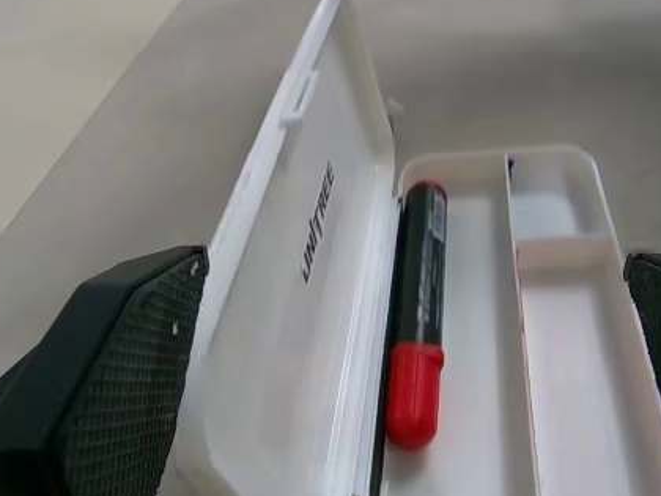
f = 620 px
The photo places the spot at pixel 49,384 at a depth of 64mm.
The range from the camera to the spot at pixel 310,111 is 196mm.
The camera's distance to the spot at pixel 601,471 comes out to 168mm.
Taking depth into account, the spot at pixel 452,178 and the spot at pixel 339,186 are 81mm apart.
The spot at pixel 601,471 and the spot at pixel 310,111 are 136mm apart.
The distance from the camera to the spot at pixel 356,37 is 243mm.
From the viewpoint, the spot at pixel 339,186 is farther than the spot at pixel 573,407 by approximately 34mm.
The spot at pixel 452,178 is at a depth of 280mm.
